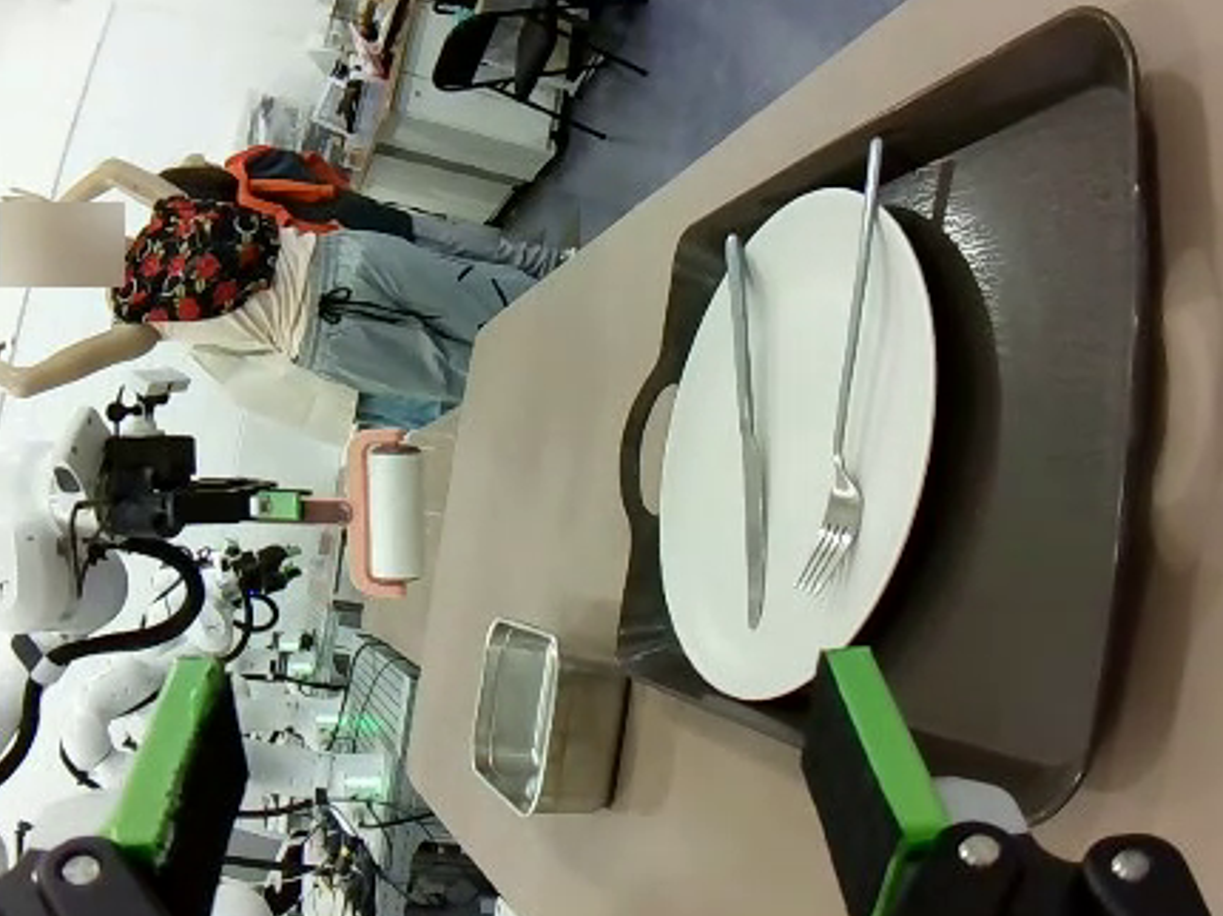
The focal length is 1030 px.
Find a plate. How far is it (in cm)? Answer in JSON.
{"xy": [806, 254], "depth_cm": 52.0}
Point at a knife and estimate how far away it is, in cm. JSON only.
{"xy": [735, 257], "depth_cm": 57.7}
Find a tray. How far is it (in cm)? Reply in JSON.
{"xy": [1013, 157], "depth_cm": 39.3}
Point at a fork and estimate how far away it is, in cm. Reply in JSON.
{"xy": [837, 533], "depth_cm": 45.2}
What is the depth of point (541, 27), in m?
3.566
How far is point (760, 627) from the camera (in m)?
0.501
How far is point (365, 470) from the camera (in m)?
0.806
